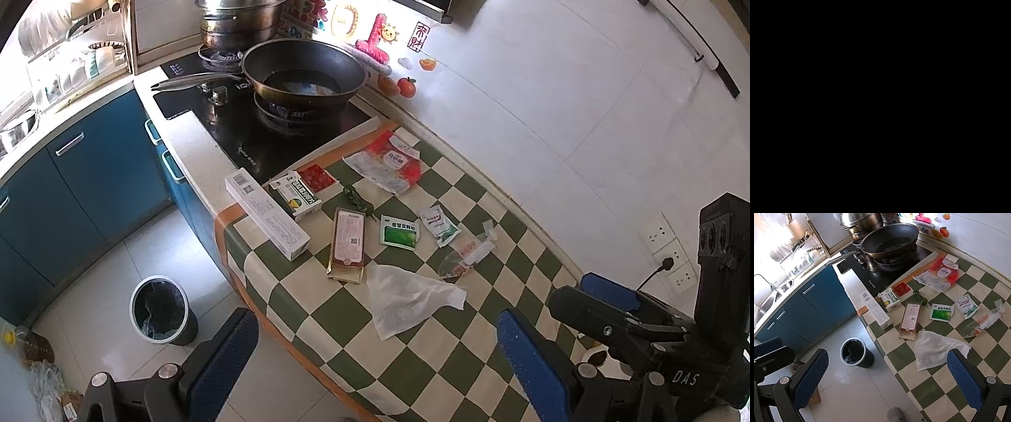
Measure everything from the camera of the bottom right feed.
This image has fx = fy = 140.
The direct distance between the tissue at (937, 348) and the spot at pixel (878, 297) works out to 33.4 cm.
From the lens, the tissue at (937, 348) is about 41.9 cm away.
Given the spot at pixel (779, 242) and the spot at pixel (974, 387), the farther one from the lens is the spot at pixel (779, 242).
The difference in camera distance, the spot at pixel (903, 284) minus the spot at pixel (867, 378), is -56.2 cm.
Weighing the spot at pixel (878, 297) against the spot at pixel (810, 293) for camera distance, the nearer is the spot at pixel (878, 297).
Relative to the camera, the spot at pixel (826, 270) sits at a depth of 108.7 cm.
